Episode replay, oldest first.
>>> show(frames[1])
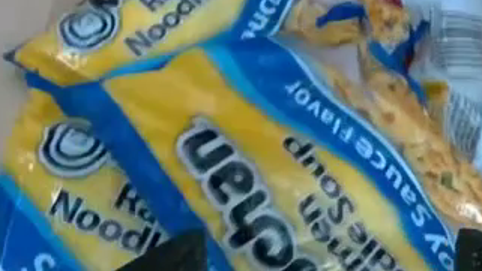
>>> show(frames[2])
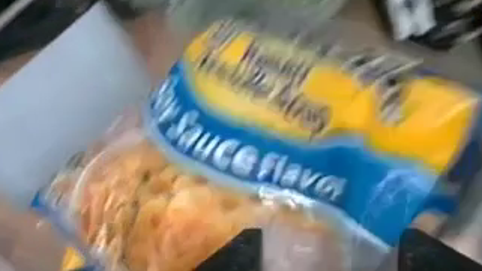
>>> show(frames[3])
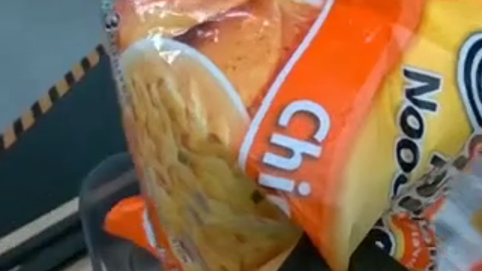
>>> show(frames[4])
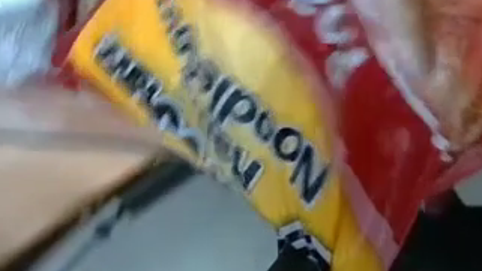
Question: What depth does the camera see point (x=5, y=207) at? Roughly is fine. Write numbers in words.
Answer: Thirteen inches.

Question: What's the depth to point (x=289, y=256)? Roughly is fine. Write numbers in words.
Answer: Three inches.

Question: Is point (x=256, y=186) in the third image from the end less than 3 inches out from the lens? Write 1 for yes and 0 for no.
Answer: 0

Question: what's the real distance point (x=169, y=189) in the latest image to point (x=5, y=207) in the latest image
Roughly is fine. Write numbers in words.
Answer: Four inches.

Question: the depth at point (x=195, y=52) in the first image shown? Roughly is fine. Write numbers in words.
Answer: Six inches.

